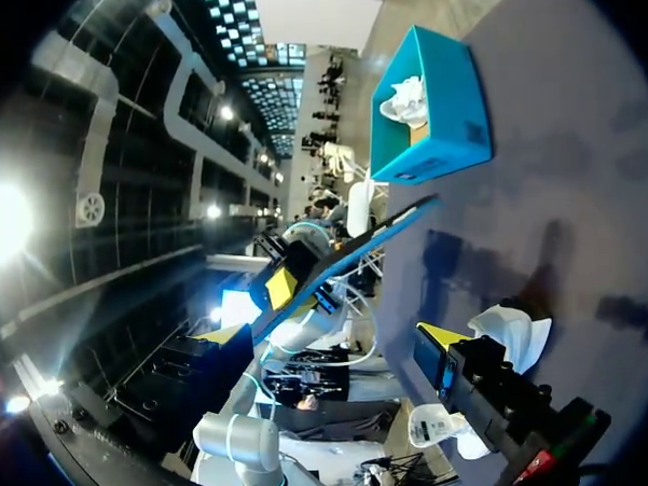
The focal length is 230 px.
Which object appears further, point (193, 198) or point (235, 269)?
point (235, 269)

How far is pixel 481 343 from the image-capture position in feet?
0.232

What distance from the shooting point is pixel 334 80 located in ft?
19.129

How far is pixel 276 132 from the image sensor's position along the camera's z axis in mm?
6954

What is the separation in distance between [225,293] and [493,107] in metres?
2.105

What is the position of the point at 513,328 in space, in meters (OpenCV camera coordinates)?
(0.222, 0.101, 0.183)

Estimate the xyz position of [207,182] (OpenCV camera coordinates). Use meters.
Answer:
(-3.360, -1.730, 5.766)

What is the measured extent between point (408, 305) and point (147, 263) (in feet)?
17.098

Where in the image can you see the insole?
(381, 238)

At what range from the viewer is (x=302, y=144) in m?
6.590

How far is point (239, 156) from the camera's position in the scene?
692.9 centimetres

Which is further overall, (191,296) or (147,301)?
(191,296)

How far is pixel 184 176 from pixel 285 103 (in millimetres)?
3956

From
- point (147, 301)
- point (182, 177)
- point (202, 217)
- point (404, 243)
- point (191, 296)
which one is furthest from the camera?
point (202, 217)

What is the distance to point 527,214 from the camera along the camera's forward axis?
0.772ft

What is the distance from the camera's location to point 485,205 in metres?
0.337

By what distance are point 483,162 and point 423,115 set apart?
227 mm

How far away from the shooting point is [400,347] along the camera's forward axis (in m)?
0.676
